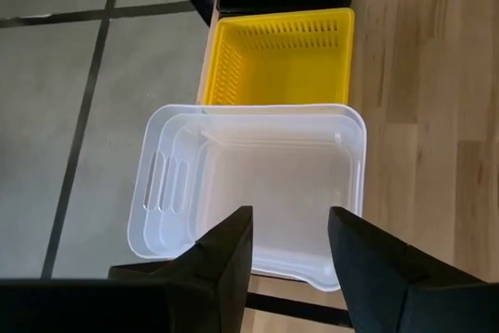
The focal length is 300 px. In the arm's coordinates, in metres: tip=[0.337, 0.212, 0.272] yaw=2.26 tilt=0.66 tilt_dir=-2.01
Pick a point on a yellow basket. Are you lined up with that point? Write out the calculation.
Yellow basket: at (280, 63)
Spot straight below the gripper: (350, 235)
Error right in the image ≈ -0.073 m
Error up in the image ≈ 0.222 m
Image right, in the arm's axes = (cos(yaw), sin(yaw)) = (cos(2.26), sin(2.26)) = (-0.636, 0.772)
Image up, in the arm's axes = (-sin(yaw), cos(yaw)) = (-0.772, -0.636)
Move = error right * image right + error up * image up = -0.073 * (-0.636, 0.772) + 0.222 * (-0.772, -0.636) = (-0.125, -0.198) m
New position = tip + move = (0.337, 0.212) + (-0.125, -0.198) = (0.212, 0.014) m
Length of the move = sqrt((-0.125)^2 + (-0.198)^2) = 0.234 m
Lined up (within 0.02 m)? 0.234 >= 0.02, so no
